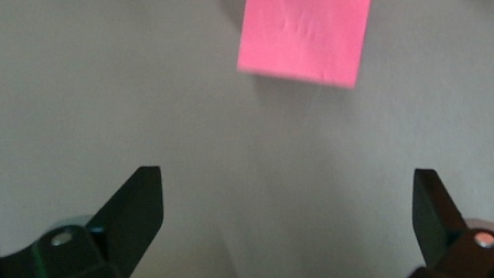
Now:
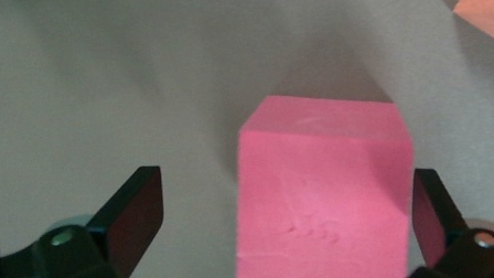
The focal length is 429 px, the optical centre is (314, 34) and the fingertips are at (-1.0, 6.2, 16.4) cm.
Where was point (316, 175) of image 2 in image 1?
out of view
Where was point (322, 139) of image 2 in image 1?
out of view
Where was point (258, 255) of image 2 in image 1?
[256, 43]
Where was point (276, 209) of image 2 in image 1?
[272, 11]
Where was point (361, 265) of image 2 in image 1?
[329, 55]
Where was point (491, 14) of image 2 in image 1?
out of view
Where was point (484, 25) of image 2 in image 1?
out of view
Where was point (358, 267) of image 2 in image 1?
[327, 57]
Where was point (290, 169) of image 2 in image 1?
out of view
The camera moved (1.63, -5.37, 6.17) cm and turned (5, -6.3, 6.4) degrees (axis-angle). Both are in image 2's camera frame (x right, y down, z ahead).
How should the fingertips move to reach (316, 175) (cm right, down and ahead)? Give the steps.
Match in image 1: out of view, so can't triangulate
Estimated depth ≈ 15.0 cm
Right of the camera = (x - centre x) * depth / focal length = (316 - 314) * 15.0 / 429 = 0.1 cm
Down from the camera = (y - centre y) * depth / focal length = (175 - 34) * 15.0 / 429 = 4.9 cm
Offset = (right, down, depth) - fingertips = (0.1, 4.9, 15.0) - (-1.0, 6.2, 16.4) = (1.1, -1.3, -1.4) cm
If I closed now, would that point be between the fingertips? maybe
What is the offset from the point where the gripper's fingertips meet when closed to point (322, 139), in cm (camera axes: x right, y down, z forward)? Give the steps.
Match in image 1: out of view, so can't triangulate
Estimated depth ≈ 14.9 cm
Right of the camera = (x - centre x) * depth / focal length = (322 - 314) * 14.9 / 429 = 0.3 cm
Down from the camera = (y - centre y) * depth / focal length = (139 - 34) * 14.9 / 429 = 3.6 cm
Offset = (right, down, depth) - fingertips = (0.3, 3.6, 14.9) - (-1.0, 6.2, 16.4) = (1.3, -2.6, -1.5) cm
If I closed now, would that point be between the fingertips? no
